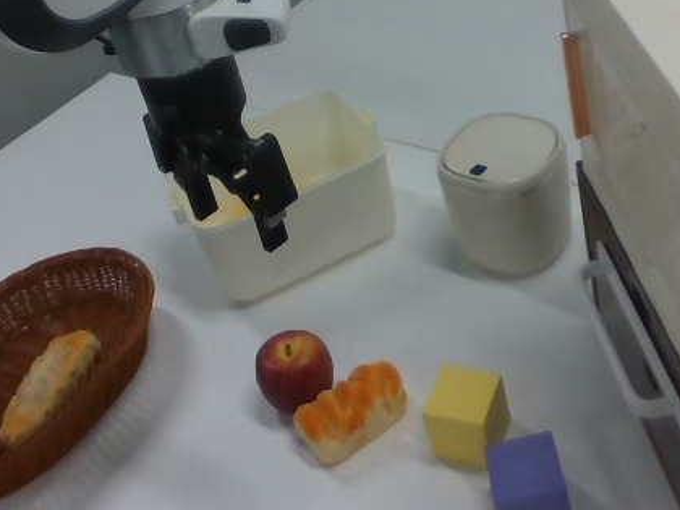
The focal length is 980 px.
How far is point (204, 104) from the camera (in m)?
0.721
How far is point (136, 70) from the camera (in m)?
0.704
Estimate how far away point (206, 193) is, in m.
0.840
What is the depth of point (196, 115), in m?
0.722
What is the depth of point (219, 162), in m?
0.754
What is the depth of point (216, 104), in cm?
72.5
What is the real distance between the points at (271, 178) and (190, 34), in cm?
12.4
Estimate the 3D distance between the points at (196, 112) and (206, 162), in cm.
5.2
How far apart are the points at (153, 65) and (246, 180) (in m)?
0.121
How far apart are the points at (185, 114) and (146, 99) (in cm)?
3.6
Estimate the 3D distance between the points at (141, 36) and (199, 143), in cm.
11.5
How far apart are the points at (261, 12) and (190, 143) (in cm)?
13.9
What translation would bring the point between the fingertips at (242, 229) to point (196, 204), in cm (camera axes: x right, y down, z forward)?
-4.0, -1.9, 1.7
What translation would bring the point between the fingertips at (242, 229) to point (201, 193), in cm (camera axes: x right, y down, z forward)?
-3.7, -2.8, 1.8
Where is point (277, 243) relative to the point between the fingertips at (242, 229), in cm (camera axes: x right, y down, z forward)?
3.3, 0.6, -4.6
